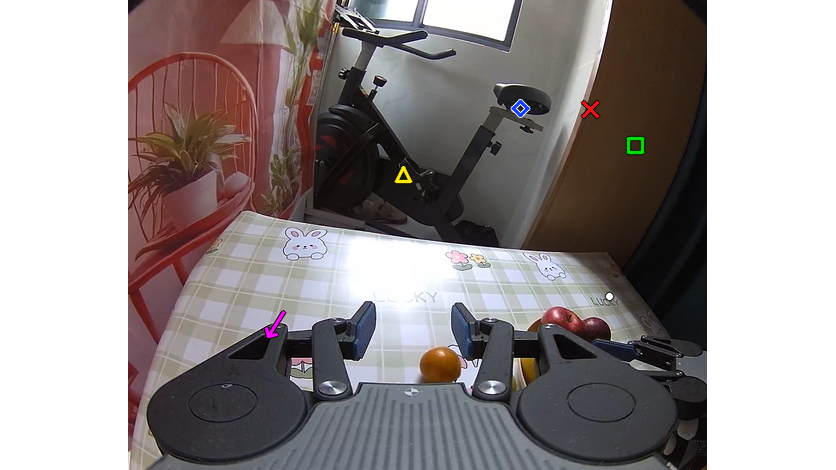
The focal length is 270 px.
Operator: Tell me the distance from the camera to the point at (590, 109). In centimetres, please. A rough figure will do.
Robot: 46 centimetres.
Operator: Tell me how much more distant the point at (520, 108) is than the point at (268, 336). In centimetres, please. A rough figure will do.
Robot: I'd say 70 centimetres.
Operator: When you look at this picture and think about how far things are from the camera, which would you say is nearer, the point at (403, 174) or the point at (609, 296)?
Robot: The point at (609, 296) is in front.
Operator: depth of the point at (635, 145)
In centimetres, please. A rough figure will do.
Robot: Approximately 45 centimetres.
